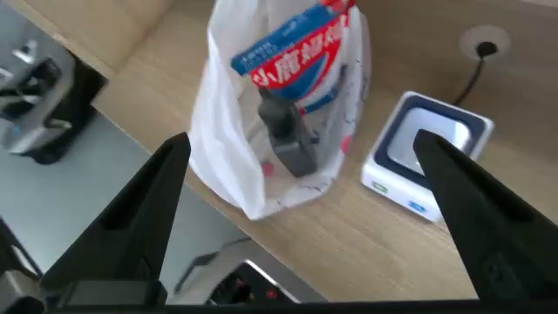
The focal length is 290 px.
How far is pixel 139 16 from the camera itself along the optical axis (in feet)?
2.010

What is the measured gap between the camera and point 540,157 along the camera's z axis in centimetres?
32.3

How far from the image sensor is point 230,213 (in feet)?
1.293

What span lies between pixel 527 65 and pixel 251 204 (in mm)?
391

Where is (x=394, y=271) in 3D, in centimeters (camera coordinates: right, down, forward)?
(13.0, 13.0, 31.8)

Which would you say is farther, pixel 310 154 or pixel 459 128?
pixel 310 154

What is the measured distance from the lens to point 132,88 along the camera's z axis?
53.6 cm

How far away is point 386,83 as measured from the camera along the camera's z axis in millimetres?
407

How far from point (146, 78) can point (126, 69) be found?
0.200 ft

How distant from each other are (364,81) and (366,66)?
0.084 feet

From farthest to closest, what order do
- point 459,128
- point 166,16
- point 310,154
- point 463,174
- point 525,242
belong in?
point 166,16 > point 310,154 > point 459,128 > point 463,174 > point 525,242

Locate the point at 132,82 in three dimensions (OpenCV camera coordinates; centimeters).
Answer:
(-27.7, -14.0, 54.2)

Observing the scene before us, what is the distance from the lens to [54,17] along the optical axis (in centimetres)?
51.9

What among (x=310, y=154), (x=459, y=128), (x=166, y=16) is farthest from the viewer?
(x=166, y=16)

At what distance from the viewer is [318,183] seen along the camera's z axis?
376mm

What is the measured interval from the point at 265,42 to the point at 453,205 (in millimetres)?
272

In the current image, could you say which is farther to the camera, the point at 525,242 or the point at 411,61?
the point at 411,61

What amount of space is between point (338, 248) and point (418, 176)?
0.408 ft

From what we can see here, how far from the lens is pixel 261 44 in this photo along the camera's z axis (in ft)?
1.040

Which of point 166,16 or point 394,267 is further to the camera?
point 166,16

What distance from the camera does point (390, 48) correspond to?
0.427 meters

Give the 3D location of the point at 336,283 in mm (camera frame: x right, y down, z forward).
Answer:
(67, 147, 329)

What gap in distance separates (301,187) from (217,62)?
0.187 m
